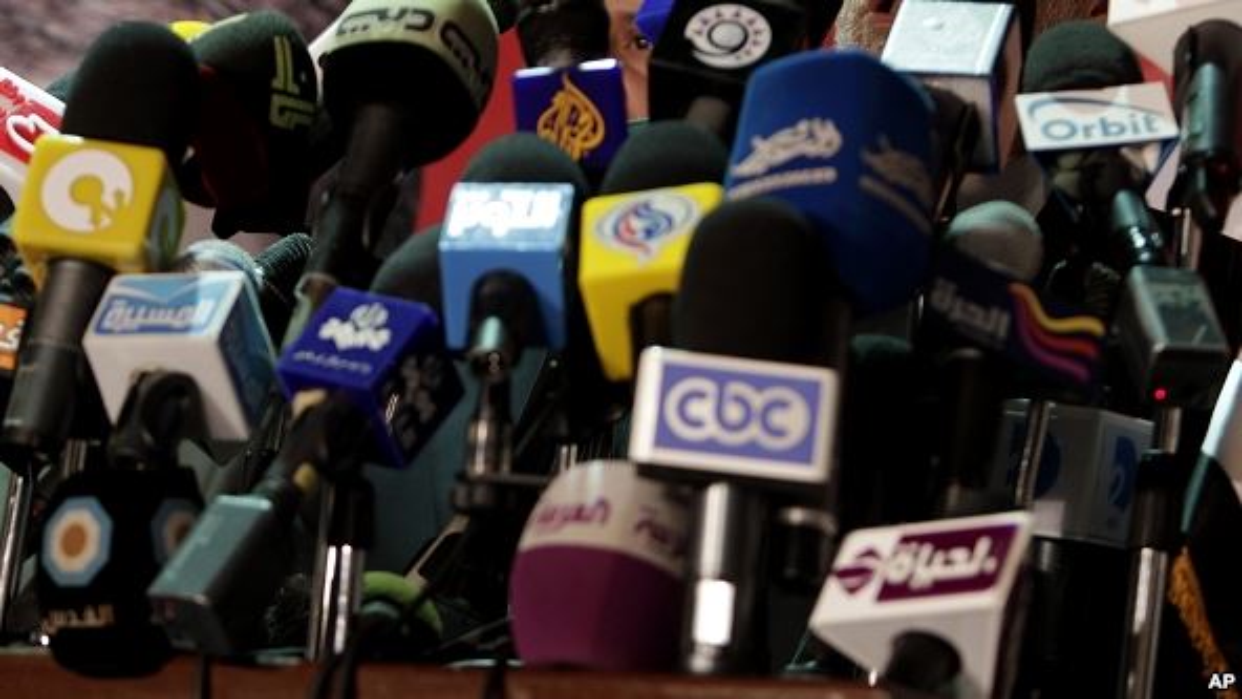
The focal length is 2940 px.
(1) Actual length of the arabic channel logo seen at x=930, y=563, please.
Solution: close to 6.8 centimetres
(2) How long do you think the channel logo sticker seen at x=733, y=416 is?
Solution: That's around 7.6 centimetres.
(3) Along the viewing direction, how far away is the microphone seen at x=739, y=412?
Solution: Approximately 110.5 centimetres.
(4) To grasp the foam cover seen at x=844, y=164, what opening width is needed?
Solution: Close to 8.6 centimetres.
